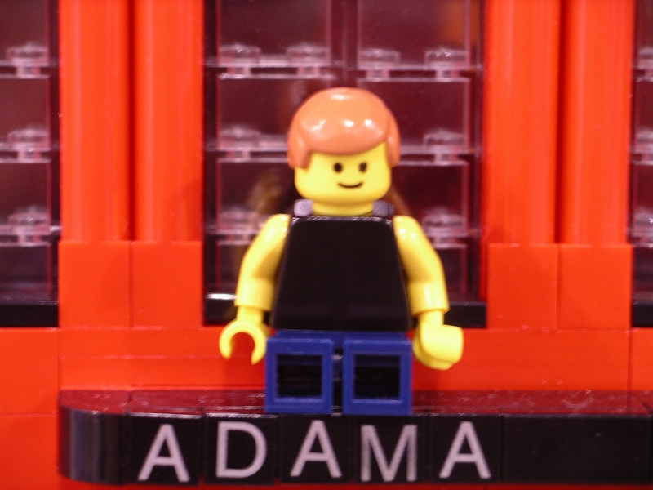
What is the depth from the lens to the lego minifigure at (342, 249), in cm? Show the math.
Opposite edges: (344, 86), (344, 414)
Real size across the view ≈ 3.6 cm
Size in pixels = 414 - 86 = 328 px
Focal length ≈ 2520 px
Depth = focal length · real size / size in pixels = 2520 · 3.6 / 328 = 27.7 cm
